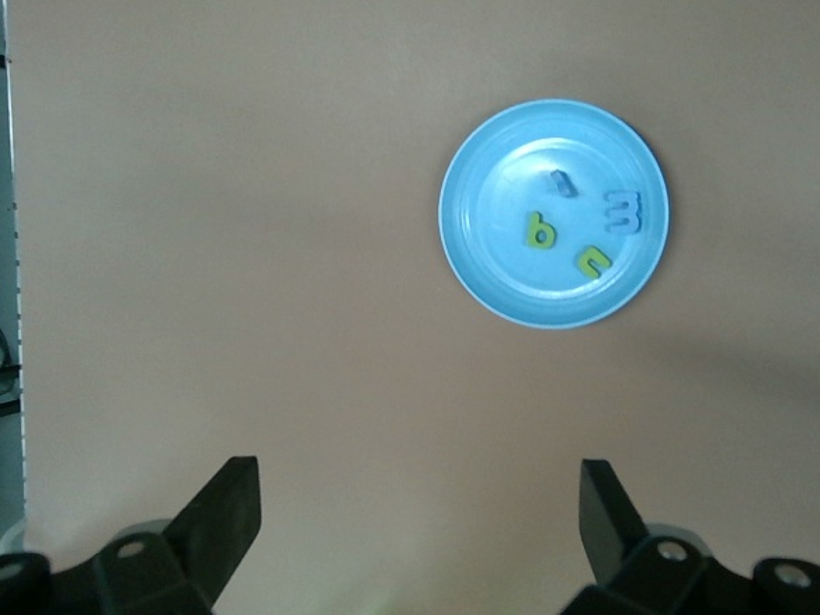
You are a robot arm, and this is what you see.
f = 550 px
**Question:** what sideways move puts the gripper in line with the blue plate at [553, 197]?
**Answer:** Right 3.9 inches

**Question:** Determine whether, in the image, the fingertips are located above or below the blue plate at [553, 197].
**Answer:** Below

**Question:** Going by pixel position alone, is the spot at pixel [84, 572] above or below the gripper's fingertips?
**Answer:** Below

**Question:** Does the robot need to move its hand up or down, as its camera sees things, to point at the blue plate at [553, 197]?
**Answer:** Up

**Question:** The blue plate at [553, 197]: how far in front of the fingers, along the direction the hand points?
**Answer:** Roughly 13.2 inches

